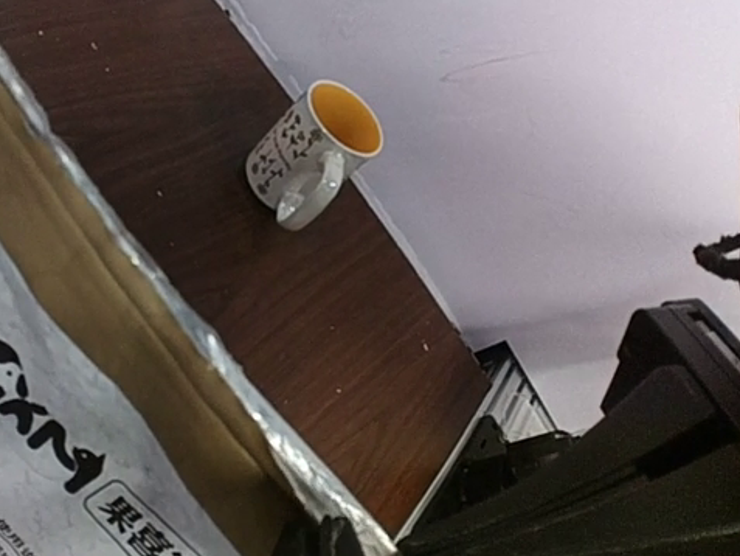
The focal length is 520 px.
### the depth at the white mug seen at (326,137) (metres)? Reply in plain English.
In this image, the depth of the white mug seen at (326,137) is roughly 0.438m.

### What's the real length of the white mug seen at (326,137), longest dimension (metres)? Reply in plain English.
The estimate for the length of the white mug seen at (326,137) is 0.142m.

